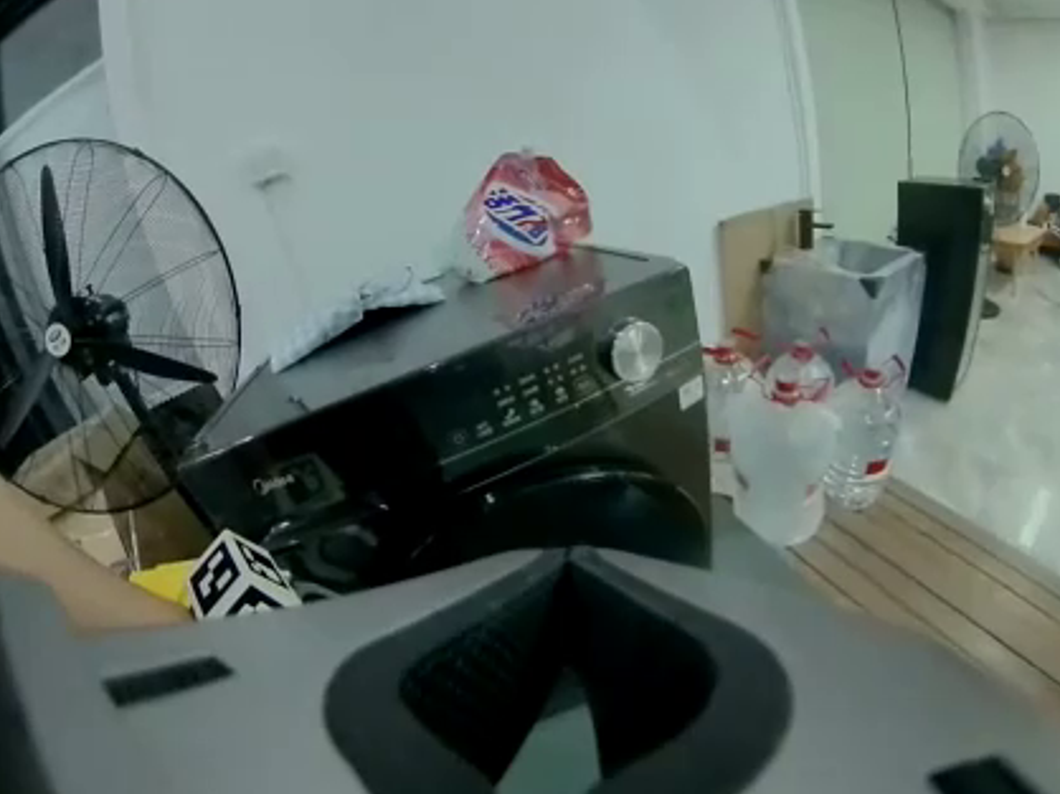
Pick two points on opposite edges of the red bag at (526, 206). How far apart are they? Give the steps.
True size: about 21.4 cm
Opposite edges: (461, 239), (575, 182)
Size in the image = sqrt((575 - 461)^2 + (239 - 182)^2) = 127 px
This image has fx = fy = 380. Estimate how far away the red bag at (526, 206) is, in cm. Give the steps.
Depth = focal length * true size / size in the image = 380 * 21.4 / 127 = 64.0 cm
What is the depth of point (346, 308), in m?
0.492
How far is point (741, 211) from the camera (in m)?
1.404
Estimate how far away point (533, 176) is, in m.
0.608
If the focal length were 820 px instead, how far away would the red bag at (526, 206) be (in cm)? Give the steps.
Depth = focal length * true size / size in the image = 820 * 21.4 / 127 = 138.2 cm
